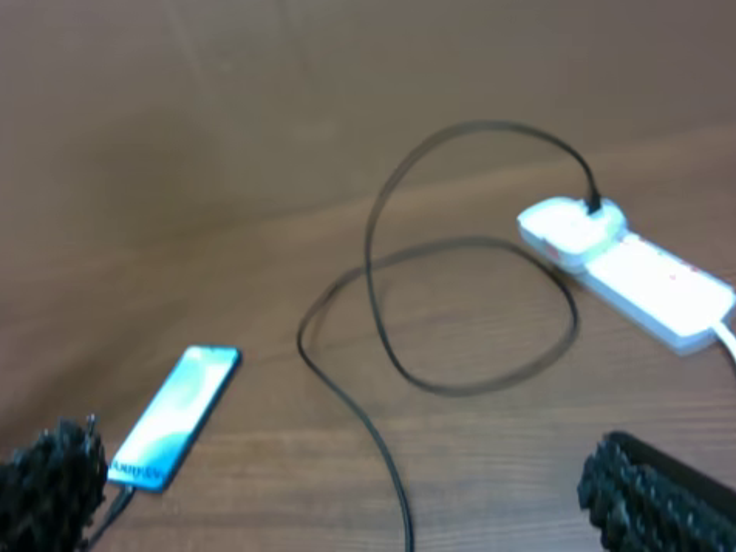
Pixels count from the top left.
Roughly how long would you say the phone is? Reply in plain English.
Approximately 15.5 cm.
How far is the phone near (149, 458) from the white adaptor near (661, 289)? Reply in plain English.
I get 46.6 cm.
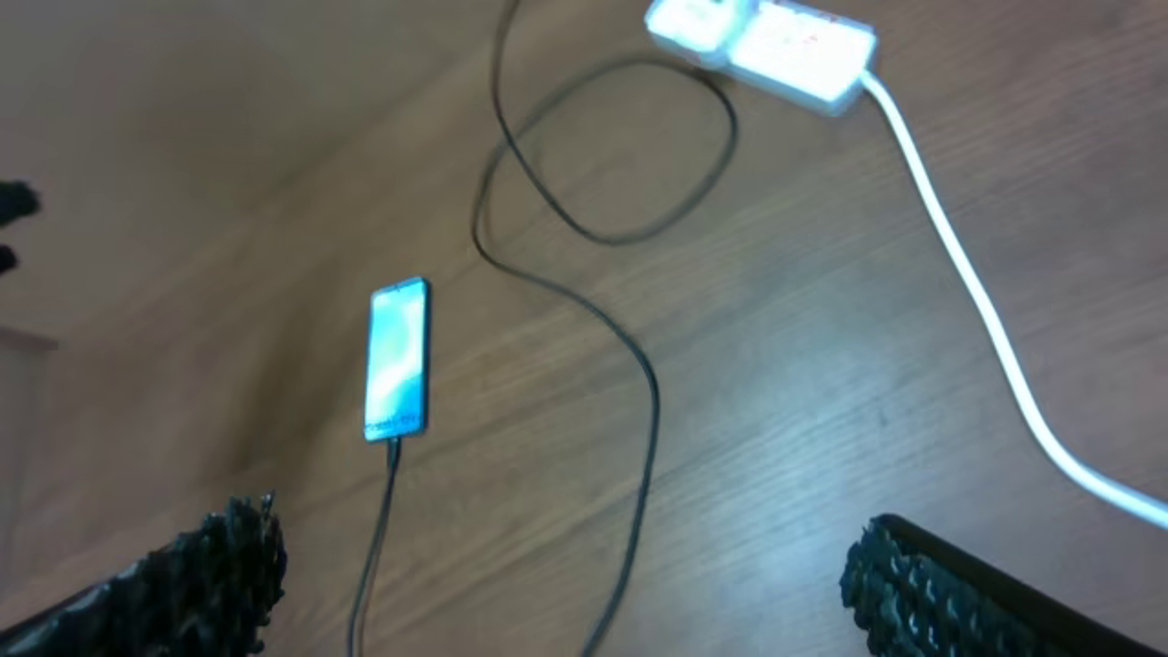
How far is the white adaptor near (792, 48) from the phone near (395, 385)? Reply in plain English.
I get 45.9 cm.
